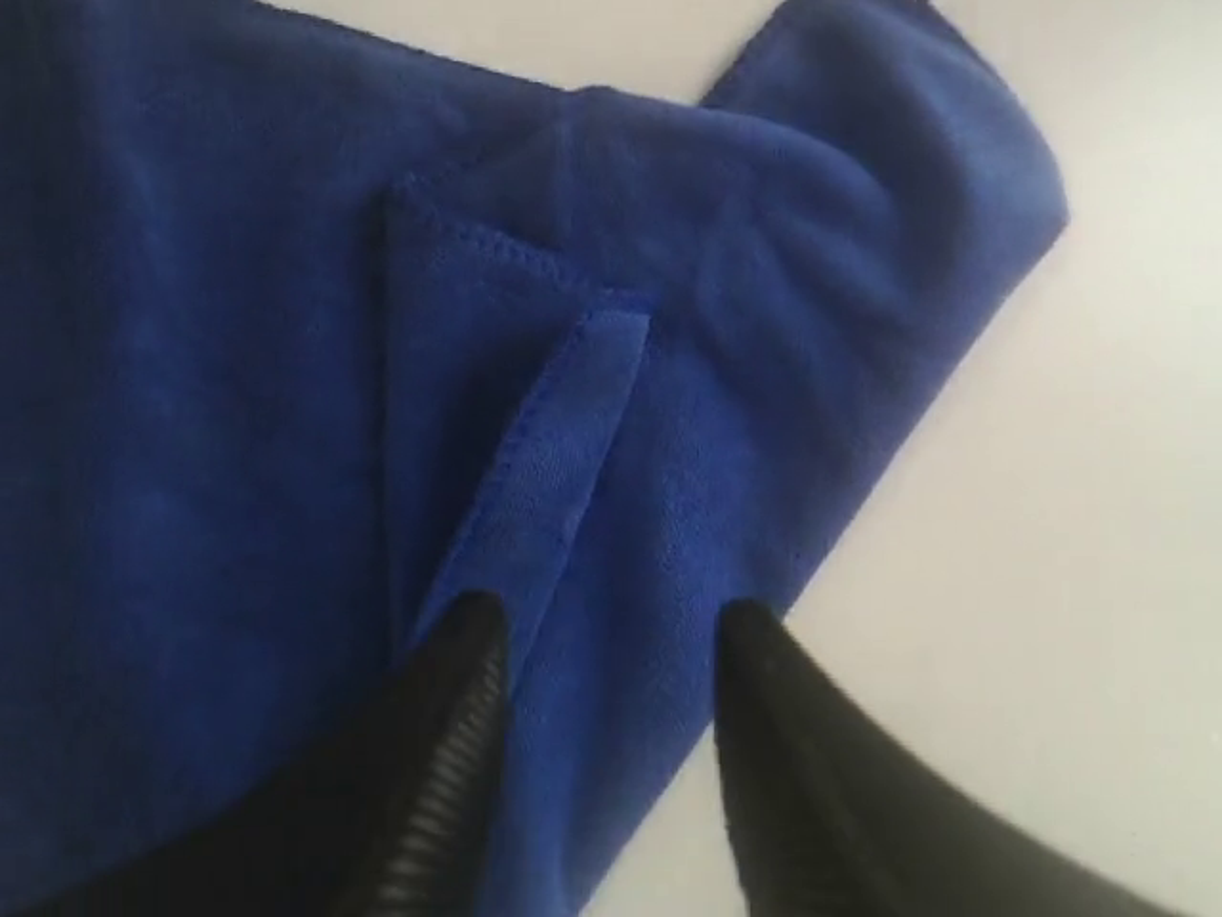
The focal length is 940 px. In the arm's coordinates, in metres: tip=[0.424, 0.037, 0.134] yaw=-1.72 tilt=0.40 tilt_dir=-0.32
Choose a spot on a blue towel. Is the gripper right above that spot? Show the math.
Blue towel: at (384, 329)
Going straight down, the gripper lands at: (565, 560)
Gap right in the image ≈ -0.047 m
Gap up in the image ≈ 0.058 m
Image right, in the arm's axes = (cos(yaw), sin(yaw)) = (cos(-1.72), sin(-1.72)) = (-0.149, -0.989)
Image up, in the arm's axes = (-sin(yaw), cos(yaw)) = (0.989, -0.149)
Move = gap right × image right + gap up × image up = -0.047 × (-0.149, -0.989) + 0.058 × (0.989, -0.149) = (0.064, 0.038) m
Target = tip + move = (0.424, 0.037) + (0.064, 0.038) = (0.488, 0.075) m
Length of the move = √(0.064² + 0.038²) = 0.074 m
Lined up (within 0.02 m)? 0.074 ≥ 0.02, so no
